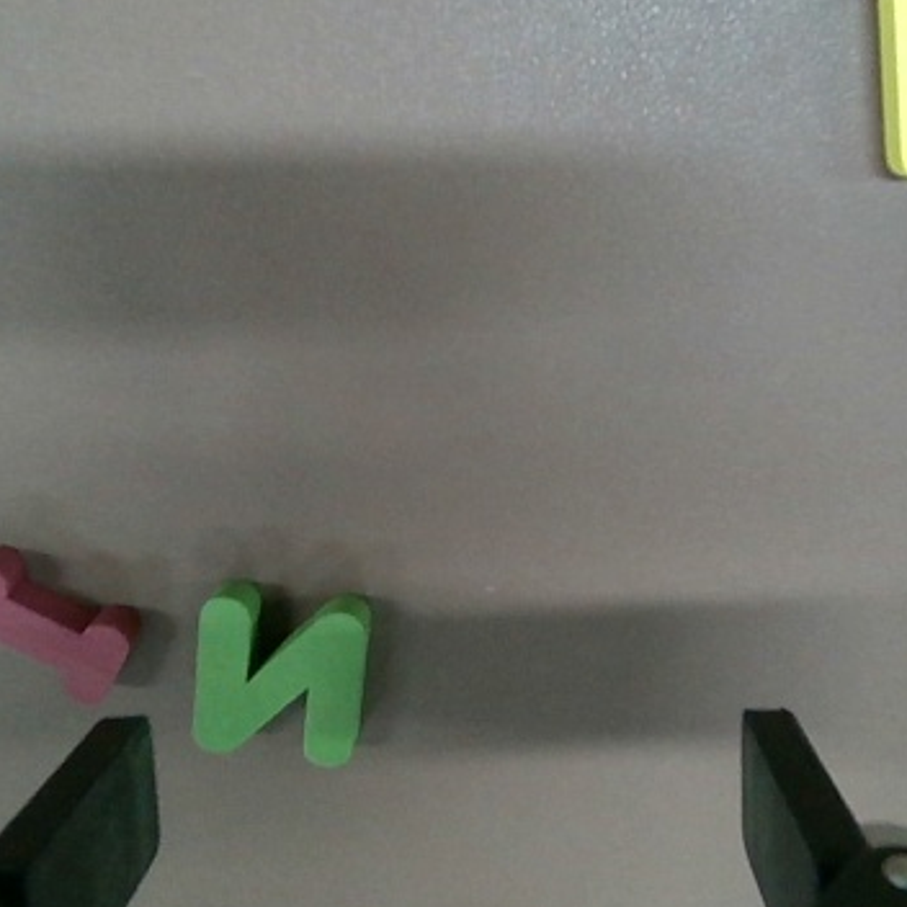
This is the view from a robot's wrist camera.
Operator: For the next grasp on the small green foam letter at column 318, row 666, shift left or shift right?
Robot: Left.
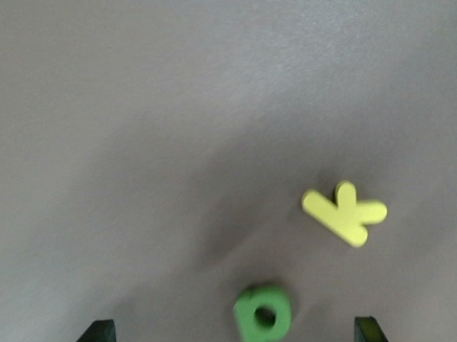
Operator: For the next grasp on the small green foam letter at column 261, row 309, shift left or shift right?
Robot: Right.
